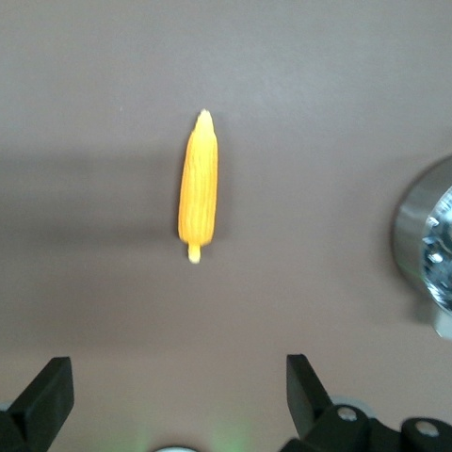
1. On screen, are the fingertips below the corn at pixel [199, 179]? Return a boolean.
True
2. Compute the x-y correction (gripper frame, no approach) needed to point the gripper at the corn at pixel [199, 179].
0.3 in to the right and 3.4 in up
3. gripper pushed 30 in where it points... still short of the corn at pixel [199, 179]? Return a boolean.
False
